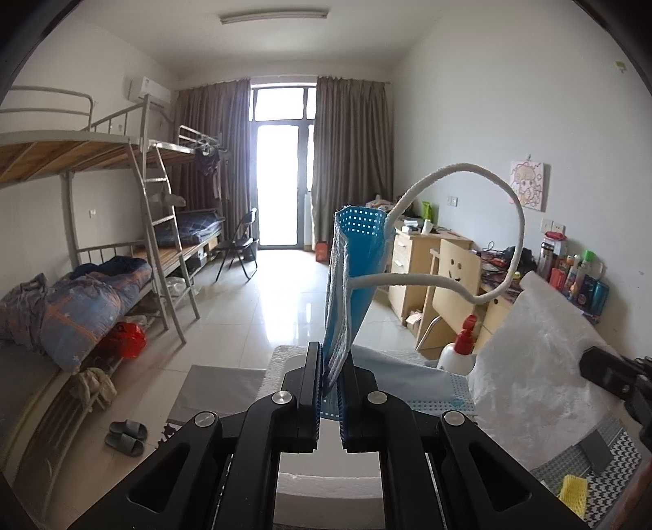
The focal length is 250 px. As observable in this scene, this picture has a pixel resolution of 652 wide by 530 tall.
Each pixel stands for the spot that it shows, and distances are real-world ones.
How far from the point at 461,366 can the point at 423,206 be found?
8.350ft

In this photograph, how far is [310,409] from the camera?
0.075m

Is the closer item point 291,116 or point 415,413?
point 415,413

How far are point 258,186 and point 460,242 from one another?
290.6 centimetres

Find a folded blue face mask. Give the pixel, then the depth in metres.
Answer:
[359,269], 0.080 metres

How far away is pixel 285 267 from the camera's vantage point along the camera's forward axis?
318.8 centimetres

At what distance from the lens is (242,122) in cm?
291.0

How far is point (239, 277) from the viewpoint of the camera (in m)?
2.818

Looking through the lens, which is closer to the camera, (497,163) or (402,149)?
(497,163)

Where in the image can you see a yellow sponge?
(573, 495)

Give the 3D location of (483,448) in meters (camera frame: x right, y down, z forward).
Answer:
(0.042, 0.044, 0.047)

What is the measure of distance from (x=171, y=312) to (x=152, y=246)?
0.481 m

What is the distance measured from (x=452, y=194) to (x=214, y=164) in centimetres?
250.4

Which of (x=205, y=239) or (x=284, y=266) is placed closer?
(x=205, y=239)

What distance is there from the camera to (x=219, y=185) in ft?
9.619

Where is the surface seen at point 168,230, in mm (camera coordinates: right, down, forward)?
(-1948, -669, 2589)

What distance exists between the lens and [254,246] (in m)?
3.206

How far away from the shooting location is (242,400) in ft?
1.291

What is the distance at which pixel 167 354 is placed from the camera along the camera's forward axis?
148.8 cm
